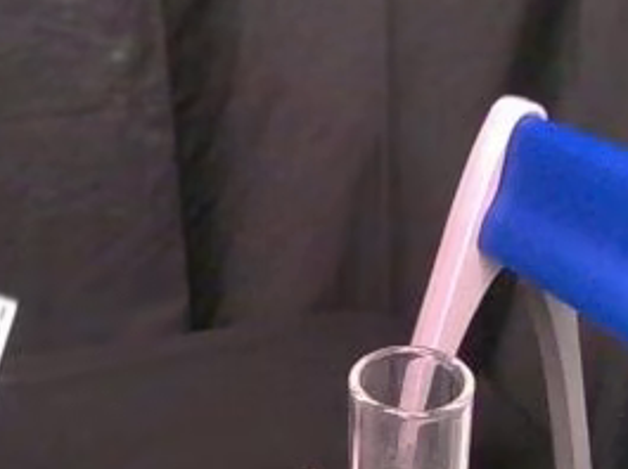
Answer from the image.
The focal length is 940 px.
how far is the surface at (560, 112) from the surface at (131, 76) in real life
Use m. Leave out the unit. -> 0.389
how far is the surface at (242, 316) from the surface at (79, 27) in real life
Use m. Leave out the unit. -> 0.299
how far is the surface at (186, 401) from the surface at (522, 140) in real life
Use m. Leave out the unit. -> 0.388
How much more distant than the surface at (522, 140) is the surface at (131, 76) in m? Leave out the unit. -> 0.291
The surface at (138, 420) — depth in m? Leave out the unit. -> 0.700
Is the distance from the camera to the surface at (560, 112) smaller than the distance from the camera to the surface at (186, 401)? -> Nope
